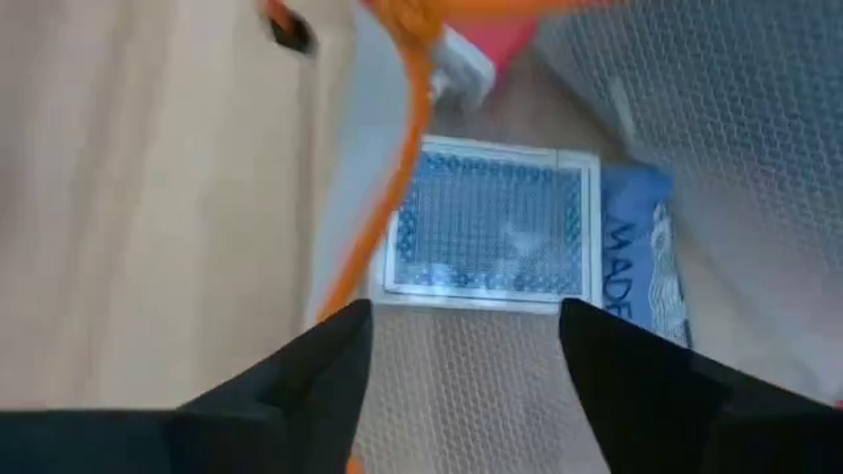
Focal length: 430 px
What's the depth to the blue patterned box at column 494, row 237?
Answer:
0.18 m.
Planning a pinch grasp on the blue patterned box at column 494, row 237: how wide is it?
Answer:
0.09 m.
